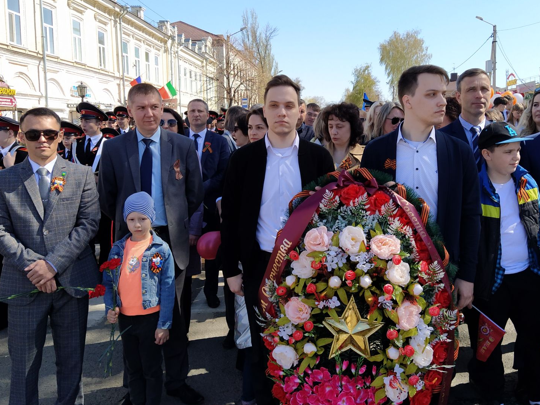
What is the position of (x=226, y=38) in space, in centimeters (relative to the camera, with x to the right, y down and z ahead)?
(-311, -1177, 3157)

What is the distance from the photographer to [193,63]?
49.3 m

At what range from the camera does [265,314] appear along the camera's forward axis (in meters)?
2.62

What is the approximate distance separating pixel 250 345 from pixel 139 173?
5.27 feet

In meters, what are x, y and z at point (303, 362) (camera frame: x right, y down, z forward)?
(0.19, 0.87, 2.44)

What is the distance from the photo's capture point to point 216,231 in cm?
379

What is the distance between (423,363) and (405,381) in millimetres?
141

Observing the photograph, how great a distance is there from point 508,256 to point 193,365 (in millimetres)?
2942

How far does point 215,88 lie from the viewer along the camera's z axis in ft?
165

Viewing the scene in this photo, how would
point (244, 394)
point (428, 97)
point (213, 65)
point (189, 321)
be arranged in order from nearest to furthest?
1. point (428, 97)
2. point (244, 394)
3. point (189, 321)
4. point (213, 65)

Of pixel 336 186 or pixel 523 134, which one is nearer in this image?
pixel 336 186

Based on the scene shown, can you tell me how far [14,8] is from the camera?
877 inches

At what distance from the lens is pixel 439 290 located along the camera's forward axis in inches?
92.8

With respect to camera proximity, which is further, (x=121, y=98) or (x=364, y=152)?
(x=121, y=98)

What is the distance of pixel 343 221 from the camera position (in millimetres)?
2404

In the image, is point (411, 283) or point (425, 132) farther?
point (425, 132)

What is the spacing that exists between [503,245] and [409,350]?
135cm

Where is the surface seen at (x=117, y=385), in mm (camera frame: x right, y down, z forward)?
(-1305, 1578, 4015)

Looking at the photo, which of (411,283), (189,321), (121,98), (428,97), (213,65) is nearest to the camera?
(411,283)

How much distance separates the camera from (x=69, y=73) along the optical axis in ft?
87.3

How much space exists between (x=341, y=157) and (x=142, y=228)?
7.46 feet

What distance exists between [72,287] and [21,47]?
919 inches

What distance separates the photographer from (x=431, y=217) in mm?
2513
